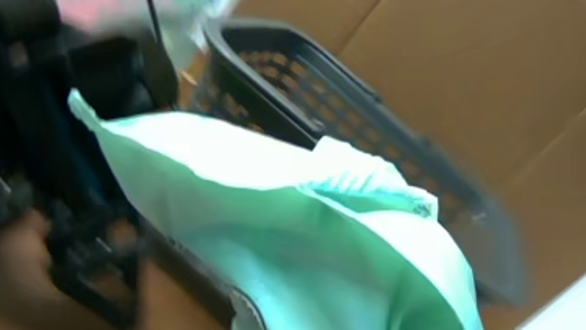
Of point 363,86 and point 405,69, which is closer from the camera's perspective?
point 363,86

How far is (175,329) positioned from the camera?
1.856 feet

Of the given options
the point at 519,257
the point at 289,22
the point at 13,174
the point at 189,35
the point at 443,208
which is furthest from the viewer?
the point at 189,35

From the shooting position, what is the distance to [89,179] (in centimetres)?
39.4

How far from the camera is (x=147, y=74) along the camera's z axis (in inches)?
14.62

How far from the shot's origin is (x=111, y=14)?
3.191ft

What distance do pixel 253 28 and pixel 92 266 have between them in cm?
36.0

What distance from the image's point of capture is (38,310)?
1.613 ft

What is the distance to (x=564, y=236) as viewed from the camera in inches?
34.19

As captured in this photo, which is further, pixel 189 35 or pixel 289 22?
pixel 189 35

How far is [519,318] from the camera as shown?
3.079 feet

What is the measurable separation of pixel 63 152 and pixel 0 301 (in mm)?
191

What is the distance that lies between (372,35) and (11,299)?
635 mm

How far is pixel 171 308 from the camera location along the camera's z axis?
58.4cm

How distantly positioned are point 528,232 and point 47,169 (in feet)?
2.595

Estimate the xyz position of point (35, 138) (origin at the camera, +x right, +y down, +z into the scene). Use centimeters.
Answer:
(-18.3, -1.9, 37.7)

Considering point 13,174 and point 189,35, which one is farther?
point 189,35

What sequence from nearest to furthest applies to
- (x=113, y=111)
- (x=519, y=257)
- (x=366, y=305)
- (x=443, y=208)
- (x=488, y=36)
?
(x=366, y=305)
(x=113, y=111)
(x=519, y=257)
(x=443, y=208)
(x=488, y=36)

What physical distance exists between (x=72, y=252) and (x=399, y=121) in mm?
476

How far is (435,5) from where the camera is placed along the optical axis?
31.85 inches

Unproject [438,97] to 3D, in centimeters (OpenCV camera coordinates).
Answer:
(25.0, -11.5, 85.1)

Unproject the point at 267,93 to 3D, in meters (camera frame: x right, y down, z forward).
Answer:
(-0.022, -0.067, 0.476)

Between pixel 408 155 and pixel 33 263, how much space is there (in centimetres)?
47.5
